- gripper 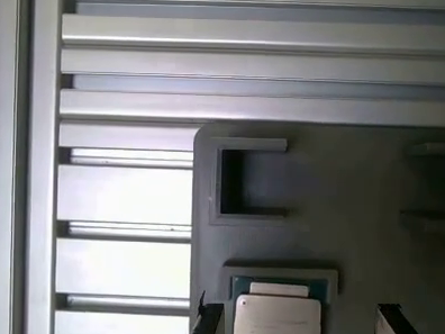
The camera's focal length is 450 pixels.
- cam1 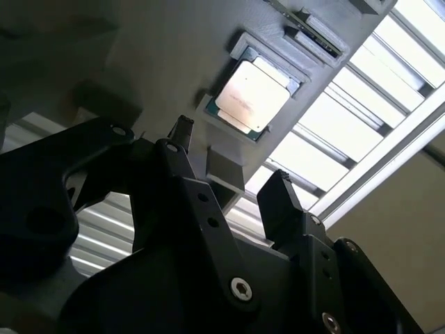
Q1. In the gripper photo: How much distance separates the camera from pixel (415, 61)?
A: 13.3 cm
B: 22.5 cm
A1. B

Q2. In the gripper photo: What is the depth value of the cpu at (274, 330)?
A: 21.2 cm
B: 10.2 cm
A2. A

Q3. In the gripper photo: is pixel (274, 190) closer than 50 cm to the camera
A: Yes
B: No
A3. A

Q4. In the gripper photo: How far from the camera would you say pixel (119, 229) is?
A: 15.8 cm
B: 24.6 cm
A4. B

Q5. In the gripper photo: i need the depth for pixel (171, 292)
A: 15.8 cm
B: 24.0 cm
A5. B

